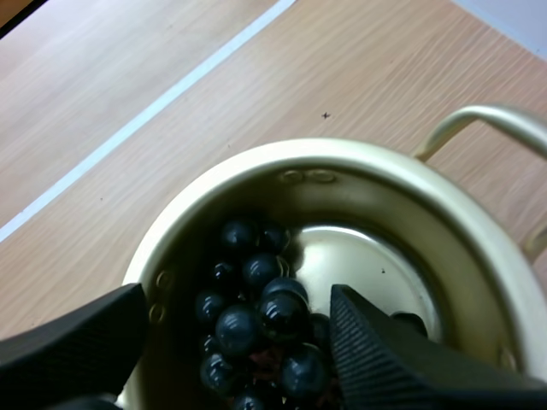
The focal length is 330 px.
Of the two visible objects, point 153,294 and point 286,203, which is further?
point 286,203

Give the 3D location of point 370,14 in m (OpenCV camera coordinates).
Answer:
(0.070, -0.143, 0.241)

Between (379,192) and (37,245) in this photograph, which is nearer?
(379,192)

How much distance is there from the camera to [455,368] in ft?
0.20

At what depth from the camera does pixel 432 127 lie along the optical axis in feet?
0.67

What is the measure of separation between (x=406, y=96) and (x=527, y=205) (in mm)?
95

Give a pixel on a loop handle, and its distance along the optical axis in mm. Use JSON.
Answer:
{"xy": [477, 113], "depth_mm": 112}

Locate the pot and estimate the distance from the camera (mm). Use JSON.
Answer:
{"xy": [282, 159], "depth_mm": 147}

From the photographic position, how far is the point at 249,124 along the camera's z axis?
9.47 inches

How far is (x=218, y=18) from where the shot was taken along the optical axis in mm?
283

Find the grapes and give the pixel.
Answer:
(257, 315)

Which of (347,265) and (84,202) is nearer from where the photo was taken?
(347,265)

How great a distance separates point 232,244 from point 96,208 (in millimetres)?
151

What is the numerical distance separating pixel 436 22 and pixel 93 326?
0.26m

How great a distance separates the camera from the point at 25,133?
302mm

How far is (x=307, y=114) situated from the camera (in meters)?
0.23

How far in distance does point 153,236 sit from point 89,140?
6.95 inches

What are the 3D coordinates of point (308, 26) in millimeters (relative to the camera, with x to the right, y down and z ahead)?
(25, -140, 254)

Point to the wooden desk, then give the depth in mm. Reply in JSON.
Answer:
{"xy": [129, 76], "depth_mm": 289}

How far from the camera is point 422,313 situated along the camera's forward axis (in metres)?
0.17

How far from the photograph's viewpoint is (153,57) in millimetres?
288
